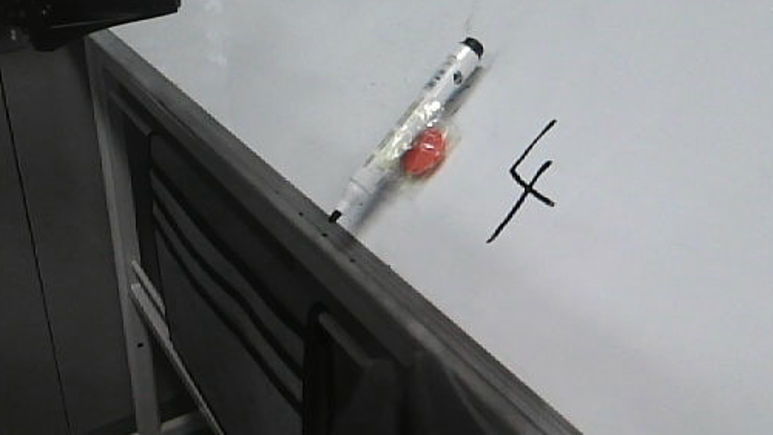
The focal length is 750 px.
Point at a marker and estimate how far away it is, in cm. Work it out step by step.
Location: (449, 79)
Endpoints: (339, 218), (479, 42)
Size in pixels = √((479 - 339)² + (218 - 42)²) = 225 px
Real size ≈ 12.8 cm
Distance = focal length · real size / size in pixels = 750 · 12.8 / 225 = 42.7 cm
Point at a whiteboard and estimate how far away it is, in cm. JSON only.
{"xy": [688, 10], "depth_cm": 37.1}
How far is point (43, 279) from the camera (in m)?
1.139
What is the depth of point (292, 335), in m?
0.575
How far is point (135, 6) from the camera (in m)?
0.382
